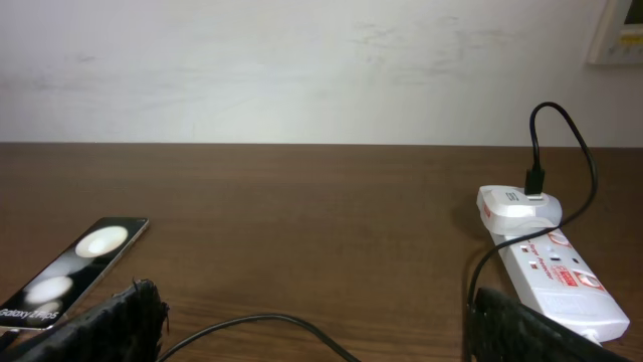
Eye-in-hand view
* **the phone vertical displacement from end effector boresight, wrist camera:** 17.0 centimeters down
* **the phone lateral offset relative to the gripper:** 27.2 centimeters left
* **forward gap from fingertips along the gripper's axis to the phone:** 16.4 centimeters
